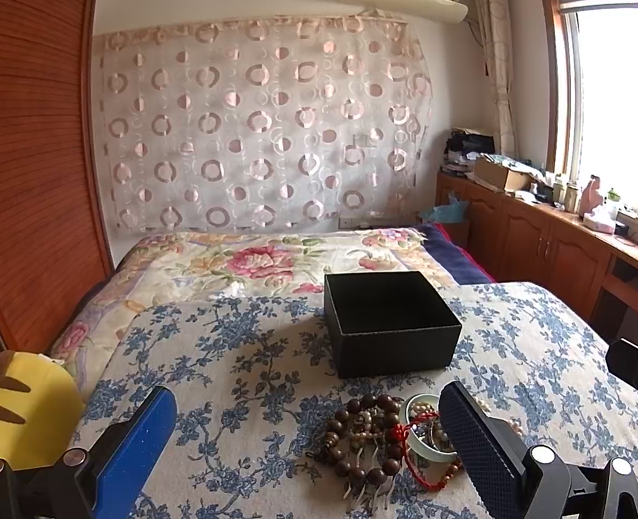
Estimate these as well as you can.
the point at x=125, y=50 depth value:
1.60 metres
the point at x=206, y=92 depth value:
1.85 metres
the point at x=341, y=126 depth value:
2.10 metres
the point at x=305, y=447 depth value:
0.24 metres
